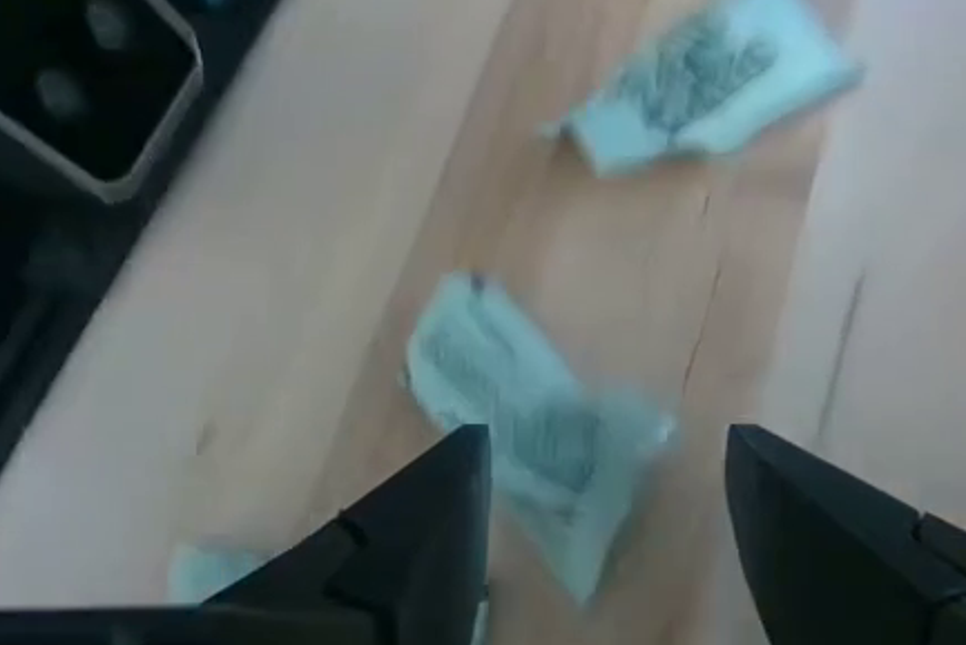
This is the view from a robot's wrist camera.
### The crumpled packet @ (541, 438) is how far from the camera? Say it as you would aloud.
Twelve centimetres

